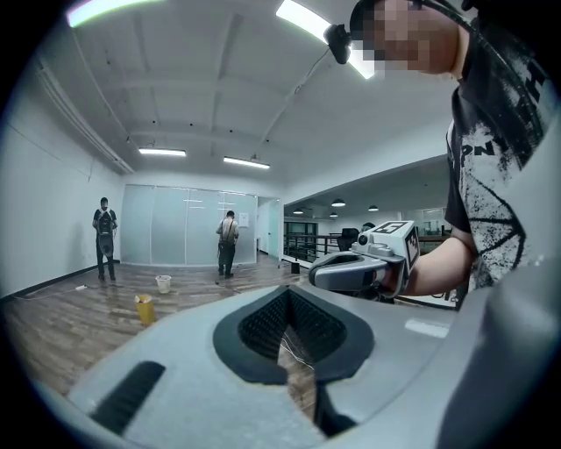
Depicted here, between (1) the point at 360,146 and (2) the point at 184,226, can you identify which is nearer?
(1) the point at 360,146

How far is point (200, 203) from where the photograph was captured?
3776 mm

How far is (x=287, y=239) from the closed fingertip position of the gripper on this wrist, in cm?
528.4

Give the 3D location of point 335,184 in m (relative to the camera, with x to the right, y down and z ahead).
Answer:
(1.285, -0.928, 3.118)

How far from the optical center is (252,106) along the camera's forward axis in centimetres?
241.5

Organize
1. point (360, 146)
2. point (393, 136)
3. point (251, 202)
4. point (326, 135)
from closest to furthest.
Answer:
point (393, 136) → point (360, 146) → point (326, 135) → point (251, 202)

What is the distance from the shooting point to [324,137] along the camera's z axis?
325.6 centimetres

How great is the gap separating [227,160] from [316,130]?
8.283 ft

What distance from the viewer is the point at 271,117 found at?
2786mm

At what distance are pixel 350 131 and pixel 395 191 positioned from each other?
3.546m

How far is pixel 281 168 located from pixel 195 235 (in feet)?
13.190

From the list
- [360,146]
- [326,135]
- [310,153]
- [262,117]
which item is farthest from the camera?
[310,153]

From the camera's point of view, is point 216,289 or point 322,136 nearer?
point 216,289

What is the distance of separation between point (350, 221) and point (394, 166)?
435.7cm

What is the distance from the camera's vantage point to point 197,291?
2.056 metres

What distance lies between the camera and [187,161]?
11.710 feet

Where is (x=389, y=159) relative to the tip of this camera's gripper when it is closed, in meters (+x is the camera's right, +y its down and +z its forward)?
(1.931, -1.202, 1.801)

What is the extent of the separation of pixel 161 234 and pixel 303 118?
508.4 centimetres

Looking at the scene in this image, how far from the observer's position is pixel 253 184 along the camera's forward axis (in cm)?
467.0

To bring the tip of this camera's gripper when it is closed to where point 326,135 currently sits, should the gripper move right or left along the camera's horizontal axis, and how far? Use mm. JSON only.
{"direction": "right", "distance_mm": 1173}

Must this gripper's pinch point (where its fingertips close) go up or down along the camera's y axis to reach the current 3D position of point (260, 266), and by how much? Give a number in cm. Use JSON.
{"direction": "down", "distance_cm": 142.1}

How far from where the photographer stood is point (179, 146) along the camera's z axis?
3.180 metres

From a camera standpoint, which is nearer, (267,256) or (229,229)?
(229,229)

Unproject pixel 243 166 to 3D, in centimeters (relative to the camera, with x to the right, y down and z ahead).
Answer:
(-146.6, -201.9, 448.6)

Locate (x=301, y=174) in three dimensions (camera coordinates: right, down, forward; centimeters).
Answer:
(59.1, -162.5, 433.7)

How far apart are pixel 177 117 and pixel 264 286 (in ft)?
15.183

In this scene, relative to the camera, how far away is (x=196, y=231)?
3.669 meters
